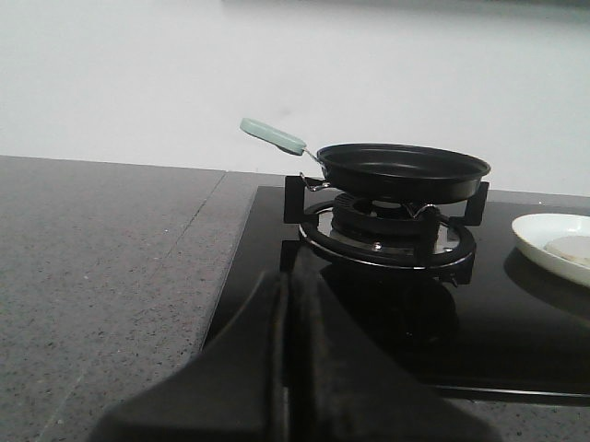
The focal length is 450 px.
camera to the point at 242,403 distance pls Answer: From the lens, the point at 242,403 is about 6.1 cm away.
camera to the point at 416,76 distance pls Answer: From the lens, the point at 416,76 is about 70.0 cm away.
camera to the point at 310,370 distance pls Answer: From the lens, the point at 310,370 is about 8.1 cm away.
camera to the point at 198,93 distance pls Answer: From the lens, the point at 198,93 is about 71.1 cm away.
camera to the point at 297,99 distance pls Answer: From the lens, the point at 297,99 is about 71.2 cm away.
